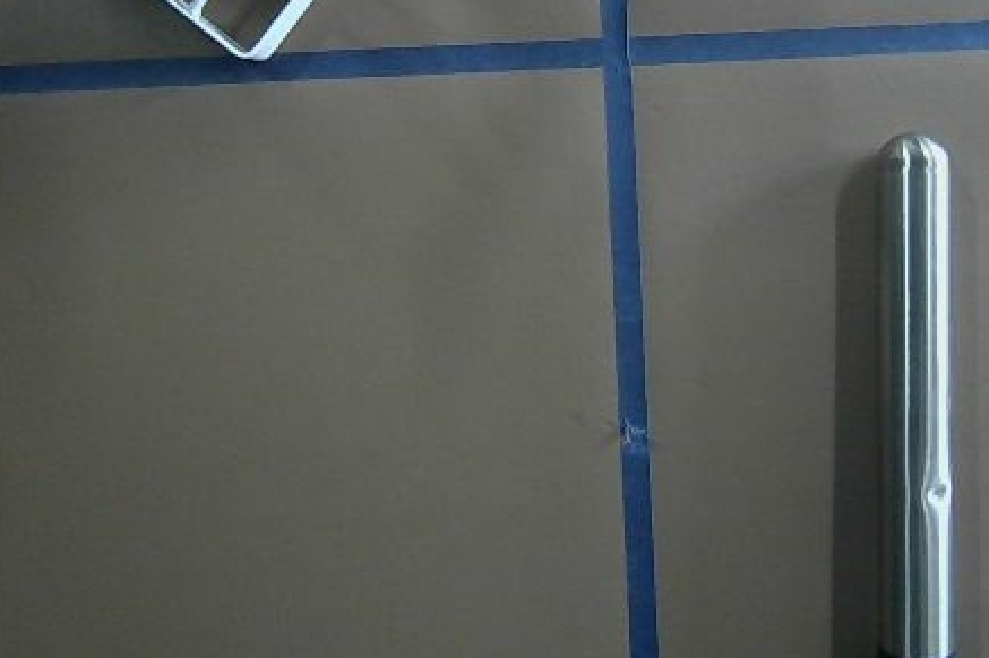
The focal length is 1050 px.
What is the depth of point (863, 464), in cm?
36.3
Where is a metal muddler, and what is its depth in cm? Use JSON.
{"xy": [915, 197], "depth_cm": 35.0}
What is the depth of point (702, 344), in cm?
36.2
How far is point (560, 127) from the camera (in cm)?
36.0
